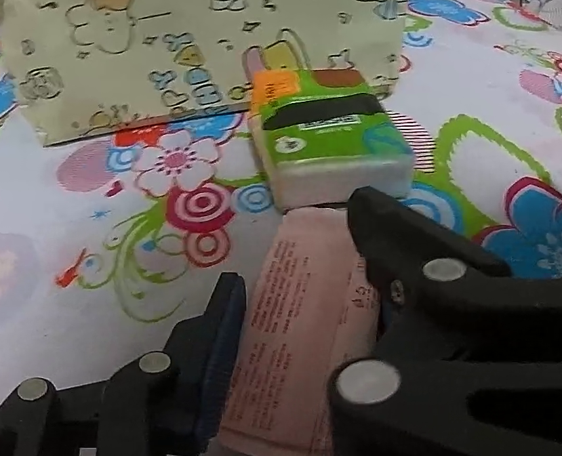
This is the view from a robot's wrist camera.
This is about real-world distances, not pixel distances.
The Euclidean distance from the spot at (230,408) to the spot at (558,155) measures 19.0 centimeters.
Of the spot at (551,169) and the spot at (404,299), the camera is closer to the spot at (404,299).
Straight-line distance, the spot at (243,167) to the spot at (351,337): 9.3 centimeters.
